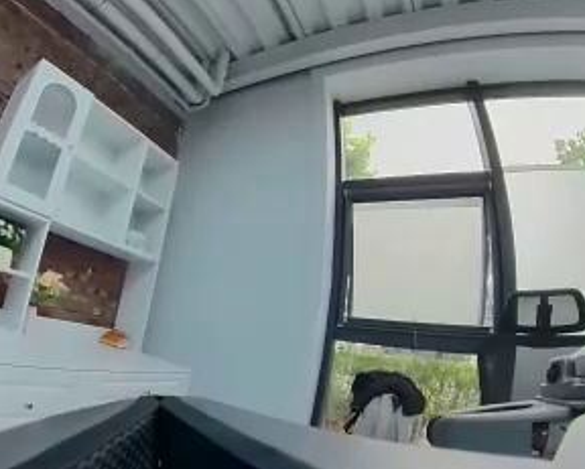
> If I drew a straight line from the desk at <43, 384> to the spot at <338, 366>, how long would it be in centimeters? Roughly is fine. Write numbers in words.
One hundred fifty-three centimetres
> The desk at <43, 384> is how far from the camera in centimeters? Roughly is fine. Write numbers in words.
Sixty centimetres
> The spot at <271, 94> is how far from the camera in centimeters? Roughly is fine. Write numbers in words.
Two hundred eighteen centimetres
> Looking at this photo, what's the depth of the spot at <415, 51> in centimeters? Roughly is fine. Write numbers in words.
One hundred ninety-one centimetres
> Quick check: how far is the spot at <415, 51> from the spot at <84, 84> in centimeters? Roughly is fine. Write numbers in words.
Two hundred four centimetres
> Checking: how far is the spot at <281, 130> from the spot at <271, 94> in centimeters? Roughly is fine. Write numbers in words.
Thirty-seven centimetres
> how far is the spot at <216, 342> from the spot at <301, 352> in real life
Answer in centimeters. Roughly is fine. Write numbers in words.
Forty-eight centimetres
